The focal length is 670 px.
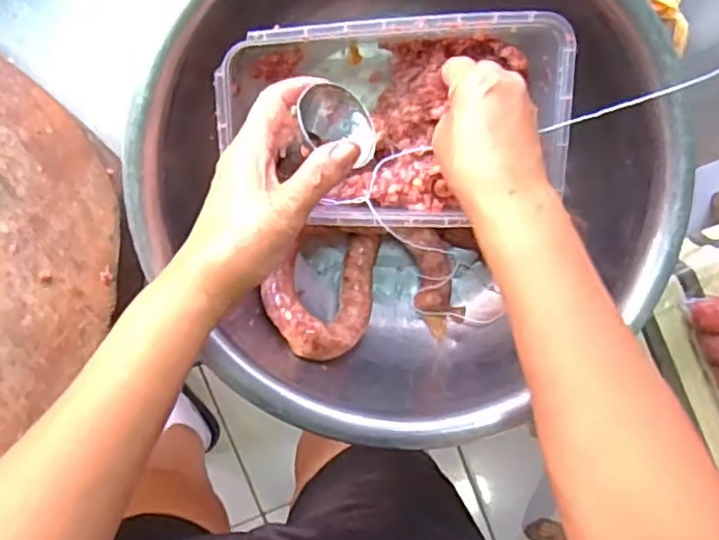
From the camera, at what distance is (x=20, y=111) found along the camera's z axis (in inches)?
17.44

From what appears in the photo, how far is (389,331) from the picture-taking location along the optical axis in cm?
56.6

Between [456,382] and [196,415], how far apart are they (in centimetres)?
79.9

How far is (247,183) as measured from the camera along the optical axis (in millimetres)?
376

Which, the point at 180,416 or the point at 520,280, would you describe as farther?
the point at 180,416

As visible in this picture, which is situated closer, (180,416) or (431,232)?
(431,232)

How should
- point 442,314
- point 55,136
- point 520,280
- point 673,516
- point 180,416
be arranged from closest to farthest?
point 673,516 < point 520,280 < point 55,136 < point 442,314 < point 180,416

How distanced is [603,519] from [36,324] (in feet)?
1.224

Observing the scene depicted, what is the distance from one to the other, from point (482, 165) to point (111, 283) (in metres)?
0.265

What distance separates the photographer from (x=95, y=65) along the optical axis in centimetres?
53.7

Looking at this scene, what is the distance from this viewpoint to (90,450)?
13.04 inches

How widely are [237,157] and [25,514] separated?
205 millimetres

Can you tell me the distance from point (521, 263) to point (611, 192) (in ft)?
0.547

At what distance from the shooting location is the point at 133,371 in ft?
1.134

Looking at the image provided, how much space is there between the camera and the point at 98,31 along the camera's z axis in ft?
1.744

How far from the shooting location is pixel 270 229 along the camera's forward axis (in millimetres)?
370

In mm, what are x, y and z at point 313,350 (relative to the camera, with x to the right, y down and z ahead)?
(-34, 59, 508)

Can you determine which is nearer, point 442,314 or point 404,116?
point 404,116

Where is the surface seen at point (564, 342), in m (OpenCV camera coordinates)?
(0.114, 0.039, 0.376)

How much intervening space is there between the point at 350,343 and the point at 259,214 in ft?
0.604

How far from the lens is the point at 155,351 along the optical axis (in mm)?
351

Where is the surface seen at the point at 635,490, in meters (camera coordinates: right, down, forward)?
(0.137, 0.108, 0.340)

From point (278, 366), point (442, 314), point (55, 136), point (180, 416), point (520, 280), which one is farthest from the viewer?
point (180, 416)
